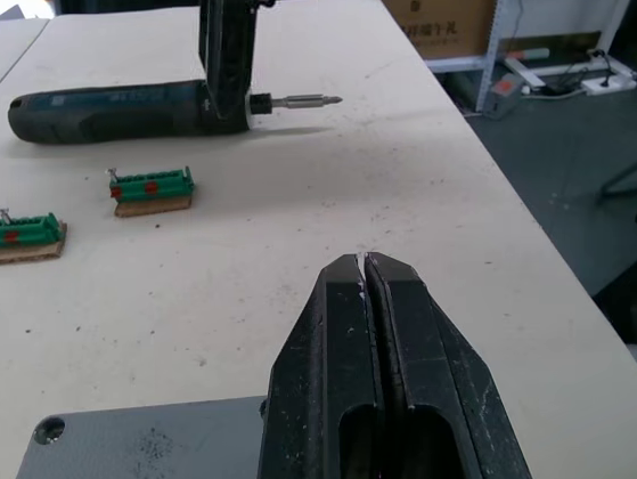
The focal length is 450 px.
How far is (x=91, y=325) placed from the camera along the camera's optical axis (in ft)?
0.69

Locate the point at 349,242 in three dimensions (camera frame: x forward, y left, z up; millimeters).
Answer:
(247, -17, -1)

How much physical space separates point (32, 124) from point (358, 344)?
1.064ft

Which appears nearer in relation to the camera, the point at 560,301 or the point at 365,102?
the point at 560,301

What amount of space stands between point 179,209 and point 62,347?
9.9 cm

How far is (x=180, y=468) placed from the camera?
0.375ft

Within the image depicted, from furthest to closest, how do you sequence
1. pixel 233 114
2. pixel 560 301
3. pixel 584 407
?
1. pixel 233 114
2. pixel 560 301
3. pixel 584 407

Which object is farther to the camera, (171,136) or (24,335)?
(171,136)

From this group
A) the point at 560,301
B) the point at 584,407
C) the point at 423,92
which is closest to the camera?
the point at 584,407

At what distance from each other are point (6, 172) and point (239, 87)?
16.7 centimetres

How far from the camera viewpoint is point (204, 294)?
0.728 ft

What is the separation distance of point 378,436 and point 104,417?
0.10 m

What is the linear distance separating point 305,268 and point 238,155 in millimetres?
113

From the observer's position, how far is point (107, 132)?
1.018ft

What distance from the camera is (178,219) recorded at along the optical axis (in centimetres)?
26.2

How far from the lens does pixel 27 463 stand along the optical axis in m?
0.12

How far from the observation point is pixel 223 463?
0.377ft

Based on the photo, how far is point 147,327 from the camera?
0.684ft

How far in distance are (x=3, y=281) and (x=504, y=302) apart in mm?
253

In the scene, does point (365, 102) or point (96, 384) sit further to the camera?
point (365, 102)

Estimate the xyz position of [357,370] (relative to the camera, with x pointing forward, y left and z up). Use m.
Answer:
(0.063, -0.005, -0.018)

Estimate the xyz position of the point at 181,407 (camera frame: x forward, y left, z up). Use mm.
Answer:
(125, 38, -47)

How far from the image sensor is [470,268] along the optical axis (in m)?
0.23
